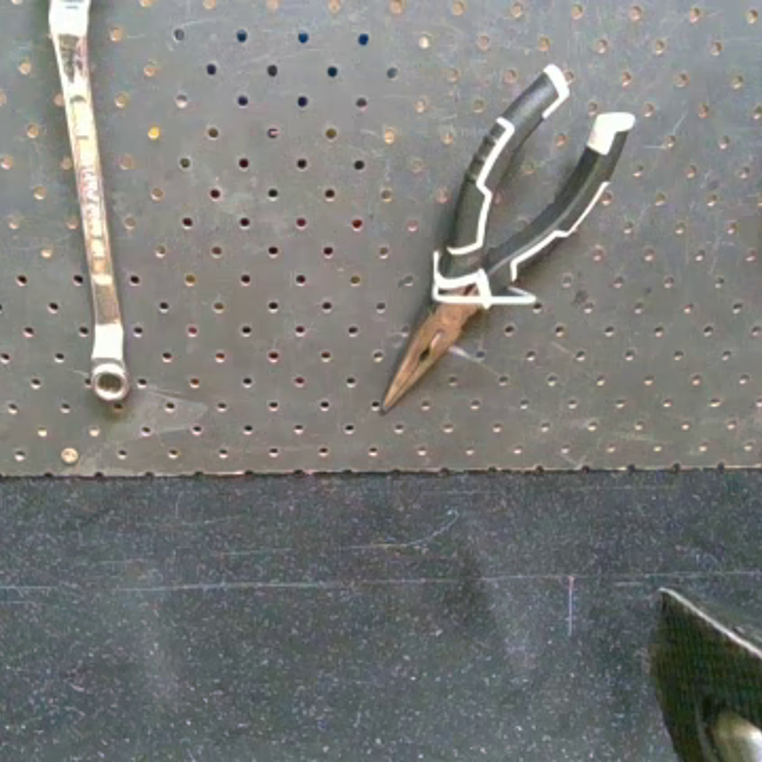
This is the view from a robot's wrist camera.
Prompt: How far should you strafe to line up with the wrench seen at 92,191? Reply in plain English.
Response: To line the gripper up with the wrench seen at 92,191, it needs to move 4.2 inches to the left.

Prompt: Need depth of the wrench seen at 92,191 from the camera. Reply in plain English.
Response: Seen from the camera, the wrench seen at 92,191 lies at a depth of 11.8 inches.

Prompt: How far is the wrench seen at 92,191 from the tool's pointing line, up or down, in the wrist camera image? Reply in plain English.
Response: In end-effector coordinates, the vertical delta from the gripper's pointing axis to the wrench seen at 92,191 is 0.6 inches up.

